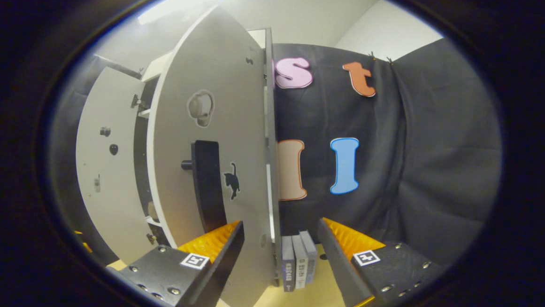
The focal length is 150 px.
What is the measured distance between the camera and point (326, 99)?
68.3 centimetres

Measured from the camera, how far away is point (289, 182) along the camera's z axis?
69.4 cm

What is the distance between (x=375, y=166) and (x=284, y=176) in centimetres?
50.8

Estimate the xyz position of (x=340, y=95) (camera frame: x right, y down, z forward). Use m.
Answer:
(0.350, -0.352, 0.680)

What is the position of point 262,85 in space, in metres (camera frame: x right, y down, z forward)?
(-0.027, -0.191, 0.340)

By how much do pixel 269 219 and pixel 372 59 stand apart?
3.947 feet

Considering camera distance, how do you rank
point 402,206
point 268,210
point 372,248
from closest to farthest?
point 372,248 < point 268,210 < point 402,206

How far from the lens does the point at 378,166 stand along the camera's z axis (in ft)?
2.207

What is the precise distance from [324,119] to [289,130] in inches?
7.28

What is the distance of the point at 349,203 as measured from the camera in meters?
0.693

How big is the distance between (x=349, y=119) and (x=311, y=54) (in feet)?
1.597

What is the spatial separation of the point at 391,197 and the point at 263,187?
85.4cm

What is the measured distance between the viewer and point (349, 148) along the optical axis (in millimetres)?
684

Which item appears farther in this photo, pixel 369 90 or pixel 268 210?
pixel 369 90

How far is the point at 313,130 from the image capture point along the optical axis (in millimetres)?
688

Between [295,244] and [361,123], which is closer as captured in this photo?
[295,244]

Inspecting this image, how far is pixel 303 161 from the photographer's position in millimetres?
693

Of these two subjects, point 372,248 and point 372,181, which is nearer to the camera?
point 372,248

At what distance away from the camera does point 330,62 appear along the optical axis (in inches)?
26.72

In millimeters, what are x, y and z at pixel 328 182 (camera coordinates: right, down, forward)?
(278, 159, 693)

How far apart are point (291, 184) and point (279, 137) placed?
0.257m

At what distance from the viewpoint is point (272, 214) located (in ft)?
1.105

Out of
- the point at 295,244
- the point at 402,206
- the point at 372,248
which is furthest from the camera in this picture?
the point at 402,206
